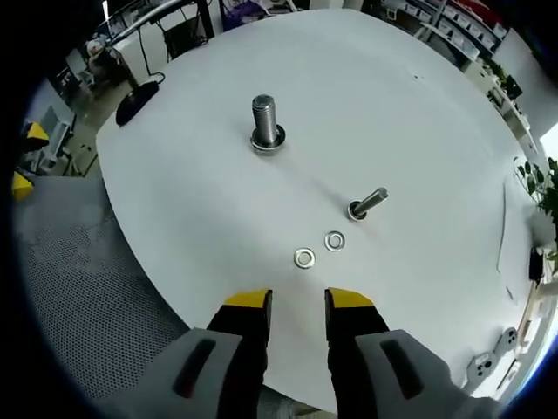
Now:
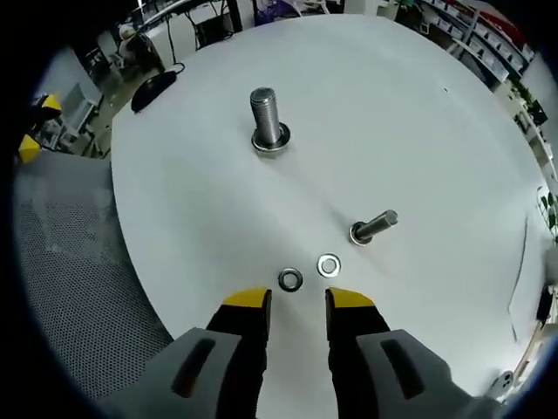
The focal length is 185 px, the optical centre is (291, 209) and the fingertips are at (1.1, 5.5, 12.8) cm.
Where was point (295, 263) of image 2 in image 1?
[305, 244]
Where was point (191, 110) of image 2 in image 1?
[181, 118]
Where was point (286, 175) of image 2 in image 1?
[284, 169]
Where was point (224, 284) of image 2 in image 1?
[233, 276]
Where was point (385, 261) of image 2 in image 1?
[380, 231]
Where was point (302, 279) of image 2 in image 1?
[314, 257]
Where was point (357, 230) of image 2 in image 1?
[354, 208]
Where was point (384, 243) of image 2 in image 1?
[377, 216]
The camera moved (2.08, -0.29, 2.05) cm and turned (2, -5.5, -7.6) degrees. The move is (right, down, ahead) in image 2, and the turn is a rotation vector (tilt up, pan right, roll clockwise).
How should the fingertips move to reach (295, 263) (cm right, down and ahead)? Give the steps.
In image 1: (305, 244)
Lens distortion: small
Without the rotation = (305, 244) rotated by (-2, 5.5, 7.6) degrees = (318, 254)
Parallax in x = 318 - 295 = 23 px
Pixels from centre = 318 - 291 = 27 px
Depth = (focal length × move right - pixels from centre × move ahead) / parallax = (185 × 2.08 - 27 × 2.05) / 23 = (384.8 - 55.35) / 23 = 329.45 / 23 = 14.3 cm
Right of the camera ≈ 0.3 cm
Down from the camera ≈ 4.4 cm
From the fingertips = (right, down, depth) - fingertips = (0.3, 4.4, 14.3) - (1.1, 5.5, 12.8) = (-0.8, -1.1, 1.5) cm
If I closed now, would that point be between the fingertips? no
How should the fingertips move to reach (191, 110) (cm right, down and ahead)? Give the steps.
In image 1: (181, 118)
Lens distortion: significant, but it mostly cancels in the depth
Without the rotation = (181, 118) rotated by (-2, 5.5, 7.6) degrees = (217, 118)
Parallax in x = 217 - 191 = 26 px
Pixels from centre = 217 - 291 = -74 px
Depth = (focal length × move right - pixels from centre × move ahead) / parallax = (185 × 2.08 - (-74) × 2.05) / 26 = (384.8 - (-151.7)) / 26 = 536.5 / 26 = 20.6 cm
Right of the camera ≈ -14.1 cm
Down from the camera ≈ -13.9 cm
From the fingertips = (right, down, depth) - fingertips = (-14.1, -13.9, 20.6) - (1.1, 5.5, 12.8) = (-15.2, -19.4, 7.8) cm
If I closed now, would that point be between the fingertips? no
